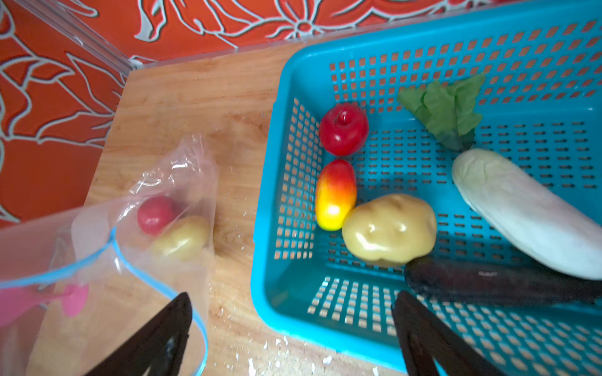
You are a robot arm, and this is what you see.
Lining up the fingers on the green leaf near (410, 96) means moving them 5 inches right and 2 inches up.
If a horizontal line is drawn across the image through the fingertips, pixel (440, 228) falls above it.
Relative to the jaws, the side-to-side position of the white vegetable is 8 inches right.
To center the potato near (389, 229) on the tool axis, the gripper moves 4 inches right and 2 inches down.
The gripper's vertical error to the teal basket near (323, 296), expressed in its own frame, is 4 inches down.
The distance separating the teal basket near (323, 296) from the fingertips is 5 inches.
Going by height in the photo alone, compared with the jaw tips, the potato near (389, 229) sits higher.
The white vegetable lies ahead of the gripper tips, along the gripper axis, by 3 inches.
